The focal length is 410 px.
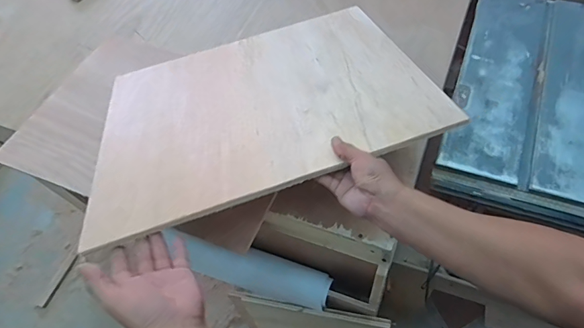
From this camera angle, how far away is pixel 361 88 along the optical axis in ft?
2.293

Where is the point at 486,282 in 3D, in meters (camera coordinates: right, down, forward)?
(0.215, 0.131, 0.422)

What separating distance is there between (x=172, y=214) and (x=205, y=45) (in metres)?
0.553

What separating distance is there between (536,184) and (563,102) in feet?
0.703

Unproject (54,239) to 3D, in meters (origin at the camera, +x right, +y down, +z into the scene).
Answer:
(-0.948, 0.306, 1.775)

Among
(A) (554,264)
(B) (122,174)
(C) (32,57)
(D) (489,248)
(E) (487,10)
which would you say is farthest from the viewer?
(C) (32,57)

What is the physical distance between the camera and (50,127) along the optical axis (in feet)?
2.992

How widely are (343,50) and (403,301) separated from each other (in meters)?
0.923

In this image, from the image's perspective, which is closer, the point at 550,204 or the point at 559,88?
the point at 550,204

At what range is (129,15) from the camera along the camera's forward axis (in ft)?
3.526

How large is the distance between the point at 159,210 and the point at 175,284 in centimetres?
13.0

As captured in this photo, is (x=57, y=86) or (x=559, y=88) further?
(x=57, y=86)

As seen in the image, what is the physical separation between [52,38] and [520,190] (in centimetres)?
113.9

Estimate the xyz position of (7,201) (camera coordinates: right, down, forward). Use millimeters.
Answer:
(-1173, 159, 1859)

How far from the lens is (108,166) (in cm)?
70.1

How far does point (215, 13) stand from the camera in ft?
3.520

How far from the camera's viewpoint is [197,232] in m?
0.719

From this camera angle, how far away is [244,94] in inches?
30.61

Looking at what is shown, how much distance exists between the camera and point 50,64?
1036 millimetres

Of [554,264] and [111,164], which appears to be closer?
[554,264]

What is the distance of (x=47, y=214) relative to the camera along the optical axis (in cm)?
183.2

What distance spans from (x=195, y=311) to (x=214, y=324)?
102.8cm

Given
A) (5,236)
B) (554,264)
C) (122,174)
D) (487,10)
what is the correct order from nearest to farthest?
(554,264)
(122,174)
(487,10)
(5,236)
